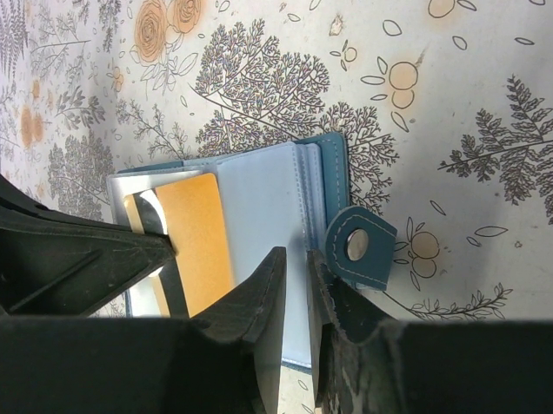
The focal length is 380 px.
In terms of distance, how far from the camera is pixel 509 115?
0.353 ft

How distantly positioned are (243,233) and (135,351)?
0.483ft

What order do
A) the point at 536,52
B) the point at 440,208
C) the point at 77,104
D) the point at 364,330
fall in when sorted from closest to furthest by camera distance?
the point at 364,330, the point at 536,52, the point at 440,208, the point at 77,104

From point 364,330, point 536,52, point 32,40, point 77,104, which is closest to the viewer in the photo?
point 364,330

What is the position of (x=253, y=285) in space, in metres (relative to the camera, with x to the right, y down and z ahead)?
(-0.006, 0.022, 0.104)

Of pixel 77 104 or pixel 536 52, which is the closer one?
pixel 536 52

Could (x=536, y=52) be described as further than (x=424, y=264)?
No

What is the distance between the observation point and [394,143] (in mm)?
134

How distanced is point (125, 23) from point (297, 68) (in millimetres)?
163

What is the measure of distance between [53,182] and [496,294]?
1.327ft

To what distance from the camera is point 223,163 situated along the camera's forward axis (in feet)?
0.604

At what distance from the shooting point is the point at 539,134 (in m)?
0.103

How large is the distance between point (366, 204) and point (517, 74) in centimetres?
6.4

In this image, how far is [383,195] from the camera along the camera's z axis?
0.453ft

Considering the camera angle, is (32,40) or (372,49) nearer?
(372,49)

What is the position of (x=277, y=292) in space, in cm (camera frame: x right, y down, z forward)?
(0.1, 2.4, 10.5)

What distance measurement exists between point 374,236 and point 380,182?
21mm

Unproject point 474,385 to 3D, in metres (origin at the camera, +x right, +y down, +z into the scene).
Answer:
(0.016, 0.015, 0.029)

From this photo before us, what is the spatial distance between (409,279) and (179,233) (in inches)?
4.65

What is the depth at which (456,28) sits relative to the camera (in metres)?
0.116

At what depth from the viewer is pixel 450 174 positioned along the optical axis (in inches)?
4.75

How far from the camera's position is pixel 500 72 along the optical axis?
4.27 inches

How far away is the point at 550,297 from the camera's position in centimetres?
10.3
